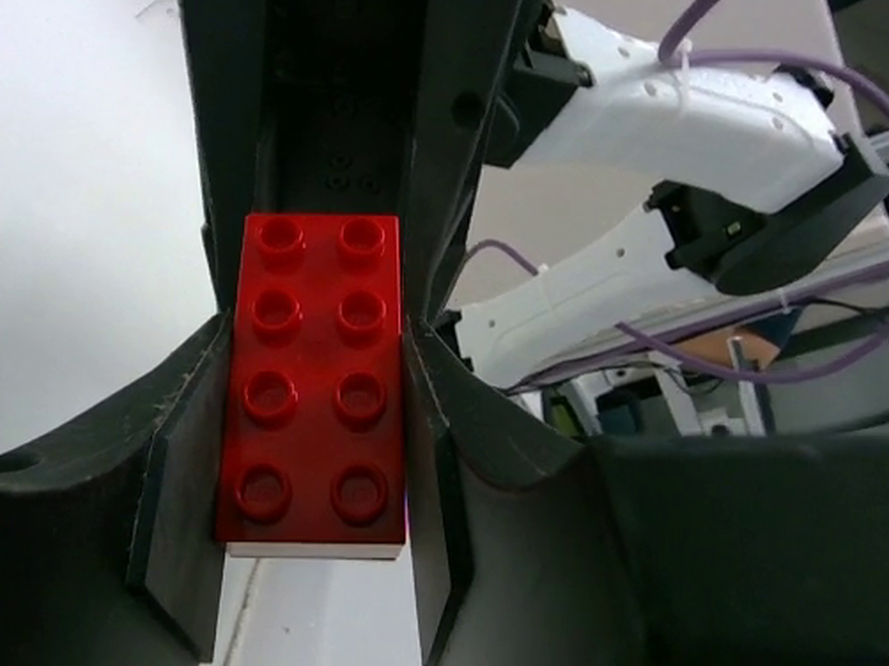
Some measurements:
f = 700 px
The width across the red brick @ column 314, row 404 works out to 3cm.
